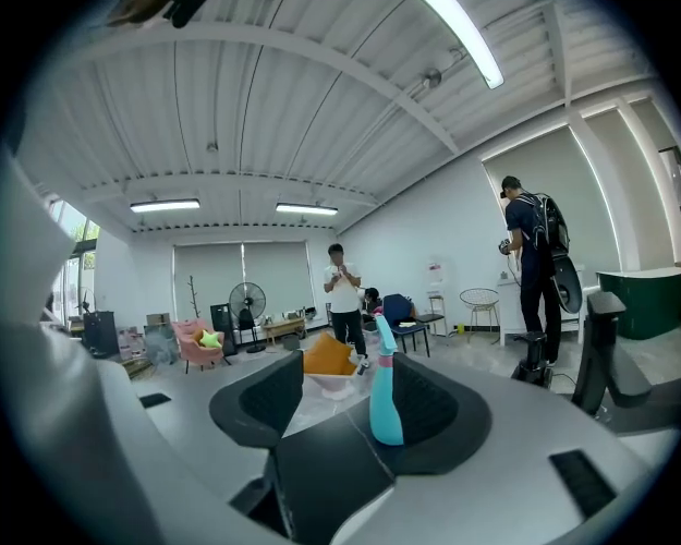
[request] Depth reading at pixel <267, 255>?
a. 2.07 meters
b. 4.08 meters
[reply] b
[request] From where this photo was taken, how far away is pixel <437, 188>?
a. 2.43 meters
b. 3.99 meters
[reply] a
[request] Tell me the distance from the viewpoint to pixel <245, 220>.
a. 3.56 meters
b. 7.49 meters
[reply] a
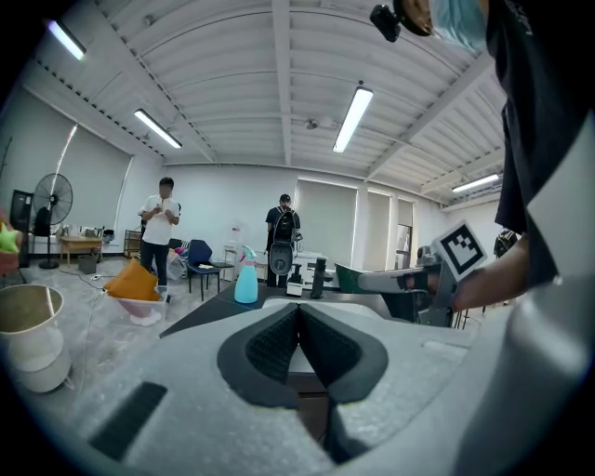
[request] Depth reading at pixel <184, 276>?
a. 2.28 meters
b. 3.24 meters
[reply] a
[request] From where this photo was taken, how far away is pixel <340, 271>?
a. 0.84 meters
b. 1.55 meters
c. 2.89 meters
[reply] c
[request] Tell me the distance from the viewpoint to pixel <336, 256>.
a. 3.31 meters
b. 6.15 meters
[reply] a
